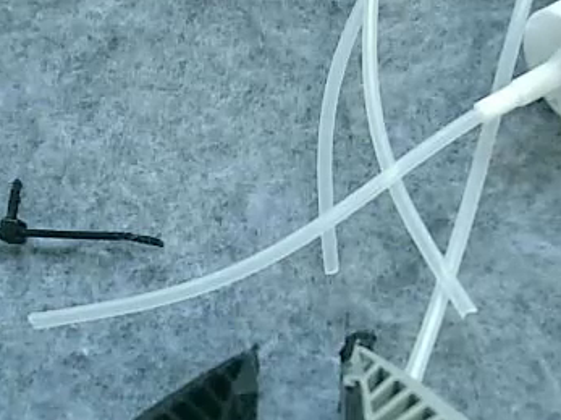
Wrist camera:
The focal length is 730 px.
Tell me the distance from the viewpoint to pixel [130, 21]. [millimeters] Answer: 173 mm
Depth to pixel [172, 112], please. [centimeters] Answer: 16.3 cm
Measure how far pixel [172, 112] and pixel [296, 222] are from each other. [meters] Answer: 0.039 m
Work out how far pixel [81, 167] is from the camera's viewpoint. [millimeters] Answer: 164 mm
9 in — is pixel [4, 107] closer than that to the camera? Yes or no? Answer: Yes
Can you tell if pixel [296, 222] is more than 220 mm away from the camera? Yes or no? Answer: No
